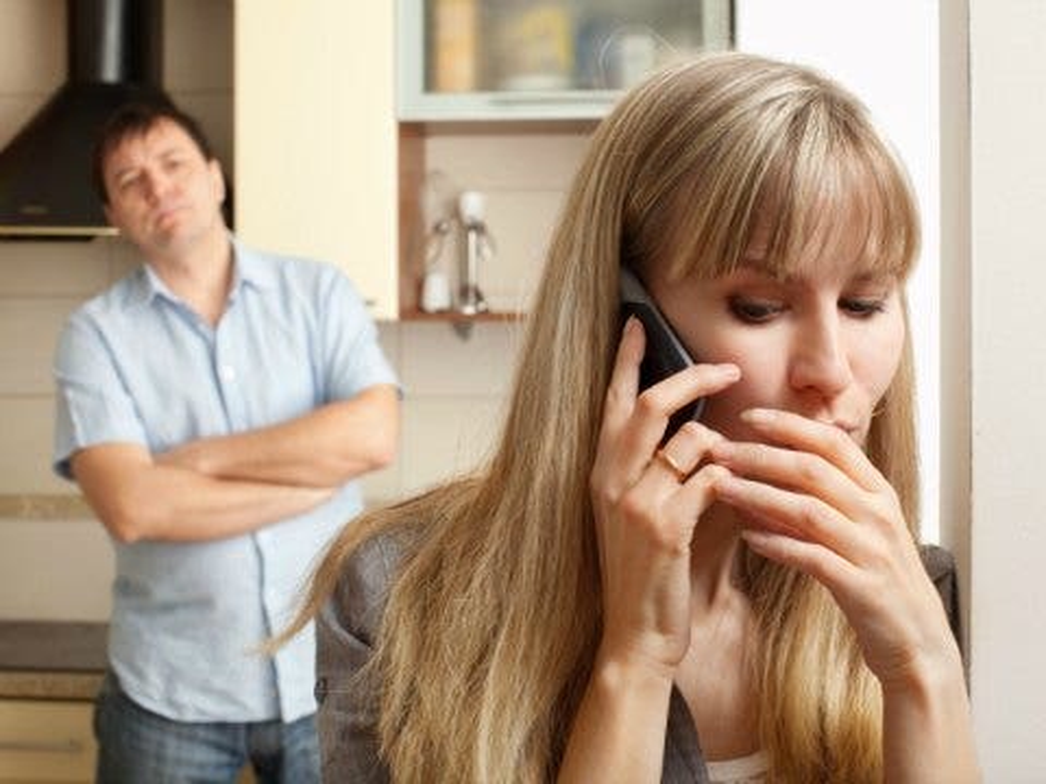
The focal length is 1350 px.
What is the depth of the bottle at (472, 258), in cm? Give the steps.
Endpoints: (475, 191), (474, 314)
Real size ≈ 27.0 cm
Size in pixels = √((475 − 474)² + (314 − 191)²) = 123 px
Distance from the camera = focal length × real size / size in pixels = 1350 × 27.0 / 123 = 296.3 cm
